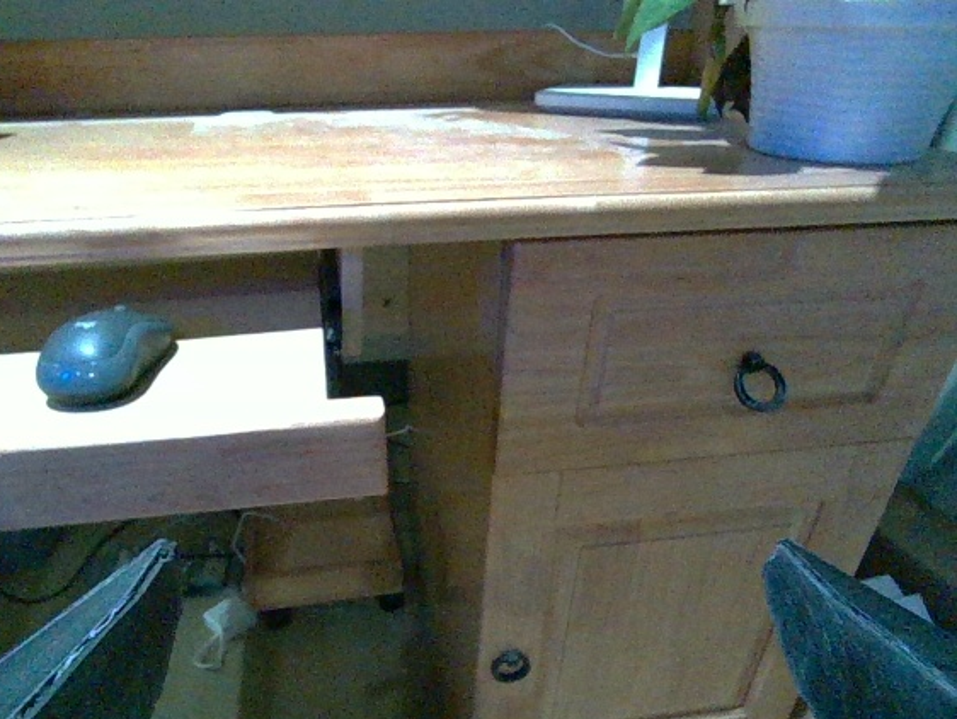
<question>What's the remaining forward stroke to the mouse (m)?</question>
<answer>0.239 m</answer>
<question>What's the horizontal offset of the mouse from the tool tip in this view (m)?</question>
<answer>Left: 0.170 m</answer>
